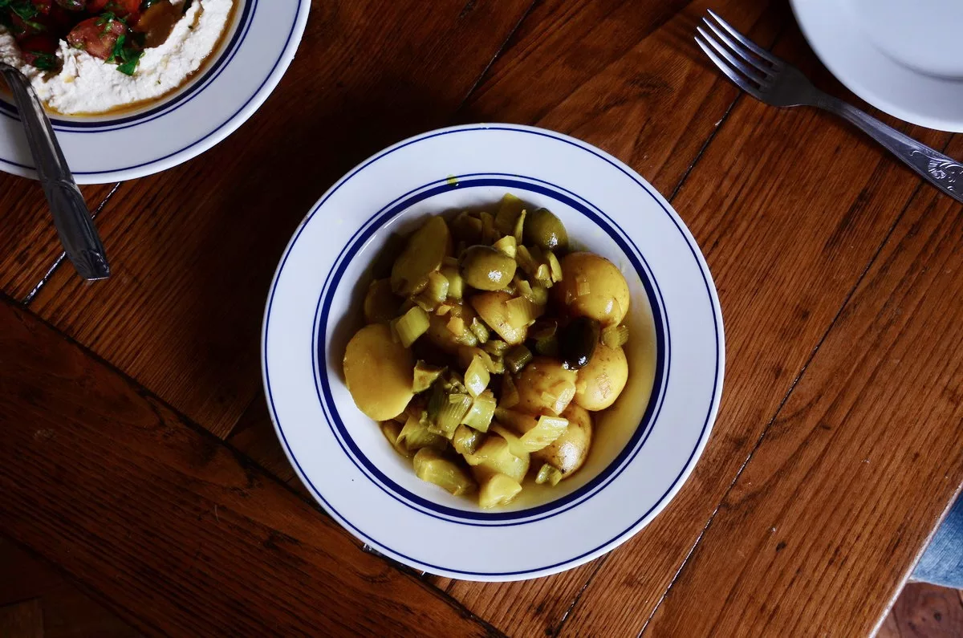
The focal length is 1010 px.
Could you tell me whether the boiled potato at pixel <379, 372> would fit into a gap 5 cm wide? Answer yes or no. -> Yes.
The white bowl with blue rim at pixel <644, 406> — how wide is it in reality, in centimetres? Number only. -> 23.5
